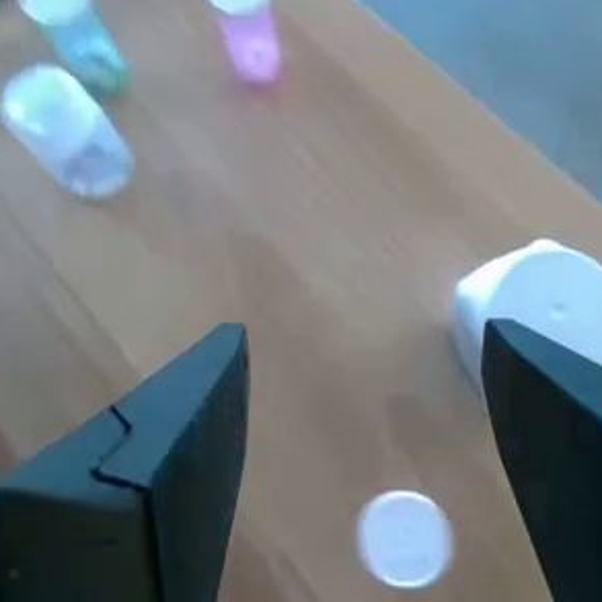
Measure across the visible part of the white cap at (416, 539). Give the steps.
Physical span ≈ 2.7 cm
Endpoints: (358, 539), (450, 539)
Span in the image = 450 − 358 = 92 px
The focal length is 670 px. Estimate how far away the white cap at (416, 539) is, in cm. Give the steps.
Depth = focal length × physical span / span in the image = 670 × 2.7 / 92 = 19.7 cm
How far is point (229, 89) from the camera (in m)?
0.313
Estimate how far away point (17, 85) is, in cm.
25.6
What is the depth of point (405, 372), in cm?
26.9
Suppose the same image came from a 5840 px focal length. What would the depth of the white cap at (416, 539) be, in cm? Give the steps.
Depth = focal length × physical span / span in the image = 5840 × 2.7 / 92 = 171.4 cm
